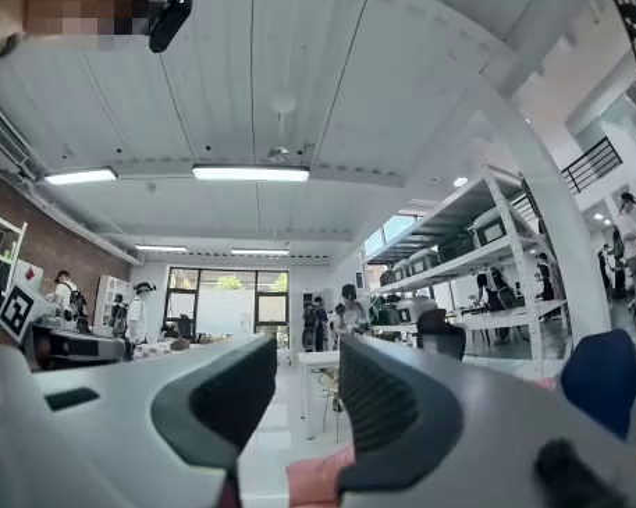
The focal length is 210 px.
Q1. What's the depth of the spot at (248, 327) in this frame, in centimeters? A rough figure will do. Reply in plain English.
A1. Looking through the camera, the spot at (248, 327) is about 528cm away.

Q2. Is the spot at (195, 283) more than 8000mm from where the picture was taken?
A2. no

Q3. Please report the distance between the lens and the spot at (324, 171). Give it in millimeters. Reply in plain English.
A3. The z-distance from the camera to the spot at (324, 171) is 2500mm.

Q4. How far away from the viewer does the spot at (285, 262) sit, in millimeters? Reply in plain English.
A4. In camera coordinates, the spot at (285, 262) has a depth of 5888mm.

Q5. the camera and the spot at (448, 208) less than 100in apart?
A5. yes

